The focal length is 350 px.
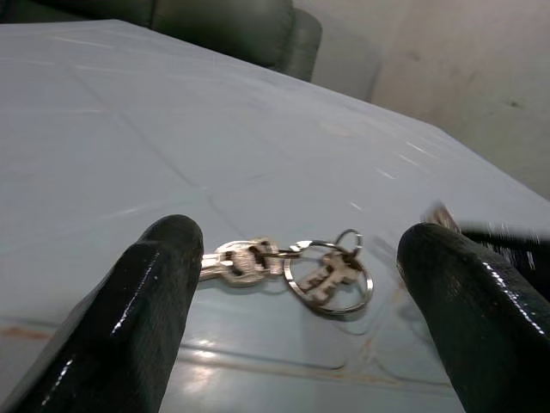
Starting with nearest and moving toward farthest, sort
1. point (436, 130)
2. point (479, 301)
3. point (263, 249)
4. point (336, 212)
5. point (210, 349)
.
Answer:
point (479, 301) → point (210, 349) → point (263, 249) → point (336, 212) → point (436, 130)

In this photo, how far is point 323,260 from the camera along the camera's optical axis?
0.171 meters

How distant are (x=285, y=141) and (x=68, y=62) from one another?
0.711ft

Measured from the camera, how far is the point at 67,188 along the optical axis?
0.159 meters

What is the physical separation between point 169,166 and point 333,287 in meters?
0.121

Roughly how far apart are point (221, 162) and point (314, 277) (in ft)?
0.388

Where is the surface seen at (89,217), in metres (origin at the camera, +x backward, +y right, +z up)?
(-0.147, -0.078, -0.004)

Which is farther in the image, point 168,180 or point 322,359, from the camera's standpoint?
point 168,180

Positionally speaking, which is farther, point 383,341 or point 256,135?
point 256,135

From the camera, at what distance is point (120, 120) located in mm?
248

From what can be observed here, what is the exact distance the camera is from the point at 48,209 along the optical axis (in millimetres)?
143

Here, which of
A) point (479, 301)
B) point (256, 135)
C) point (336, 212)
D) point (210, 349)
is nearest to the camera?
point (479, 301)

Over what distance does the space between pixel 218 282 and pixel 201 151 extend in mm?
133

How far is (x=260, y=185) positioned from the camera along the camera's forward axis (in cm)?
23.1

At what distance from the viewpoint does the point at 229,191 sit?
20.9cm

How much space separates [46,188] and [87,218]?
1.10 inches

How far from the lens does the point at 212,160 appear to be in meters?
0.241

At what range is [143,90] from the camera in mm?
331

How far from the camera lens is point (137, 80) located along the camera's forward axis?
1.161ft

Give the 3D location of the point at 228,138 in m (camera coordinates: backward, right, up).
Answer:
(-0.292, -0.041, 0.058)

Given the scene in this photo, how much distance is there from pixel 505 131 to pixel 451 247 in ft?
3.464

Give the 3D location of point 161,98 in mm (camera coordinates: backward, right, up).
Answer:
(-328, -108, 102)

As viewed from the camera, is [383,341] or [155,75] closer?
[383,341]
